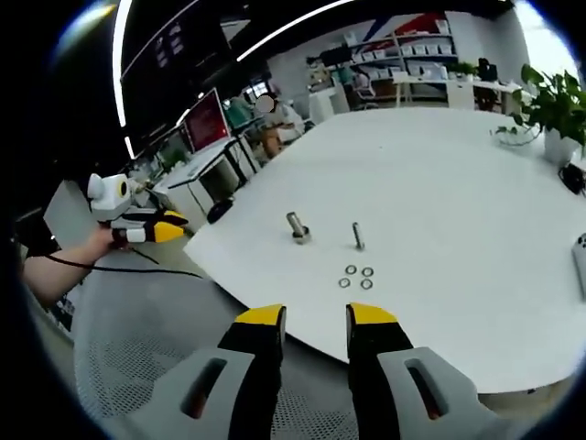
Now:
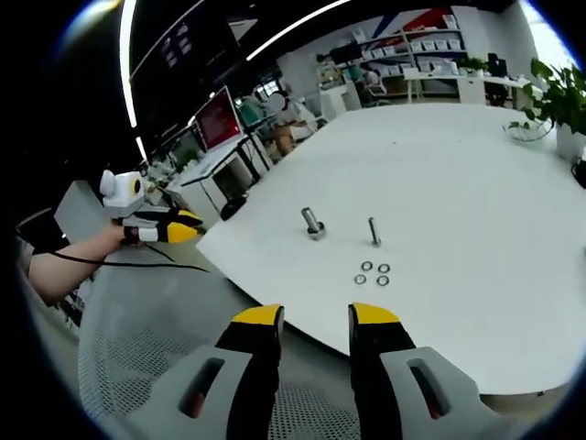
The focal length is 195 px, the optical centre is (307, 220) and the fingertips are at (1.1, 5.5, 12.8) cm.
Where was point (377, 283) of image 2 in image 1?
[360, 286]
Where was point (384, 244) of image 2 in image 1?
[367, 248]
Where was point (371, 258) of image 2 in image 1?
[355, 261]
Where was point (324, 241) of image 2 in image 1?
[309, 245]
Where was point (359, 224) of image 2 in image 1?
[343, 228]
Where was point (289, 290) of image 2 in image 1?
[276, 292]
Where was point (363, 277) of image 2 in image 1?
[348, 280]
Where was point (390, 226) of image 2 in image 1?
[375, 230]
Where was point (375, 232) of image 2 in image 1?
[359, 236]
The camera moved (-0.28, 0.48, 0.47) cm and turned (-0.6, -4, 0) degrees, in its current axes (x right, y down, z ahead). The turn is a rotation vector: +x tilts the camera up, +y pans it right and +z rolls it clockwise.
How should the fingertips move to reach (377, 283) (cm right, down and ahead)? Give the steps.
Match in image 1: (360, 286)
Lens distortion: small
Without the rotation = (360, 286) rotated by (0.6, 4, 0) degrees = (375, 285)
Parallax in x = 375 - 377 = -2 px, too small to triangulate
Depth by eye ≈ 26.6 cm
Right of the camera ≈ 10.4 cm
Down from the camera ≈ 9.2 cm
Offset = (right, down, depth) - fingertips = (10.4, 9.2, 26.6) - (1.1, 5.5, 12.8) = (9.3, 3.7, 13.8) cm
Between the fingers? no
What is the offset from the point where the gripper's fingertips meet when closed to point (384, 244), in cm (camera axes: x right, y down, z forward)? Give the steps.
Match in image 1: (367, 248)
Lens distortion: small
Without the rotation = (367, 248) rotated by (0.6, 4, 0) degrees = (382, 247)
Parallax in y = 247 - 244 = 3 px, too small to triangulate
Depth by eye ≈ 31.1 cm
Right of the camera ≈ 13.1 cm
Down from the camera ≈ 4.0 cm
Offset = (right, down, depth) - fingertips = (13.1, 4.0, 31.1) - (1.1, 5.5, 12.8) = (12.0, -1.5, 18.3) cm
Between the fingers? no
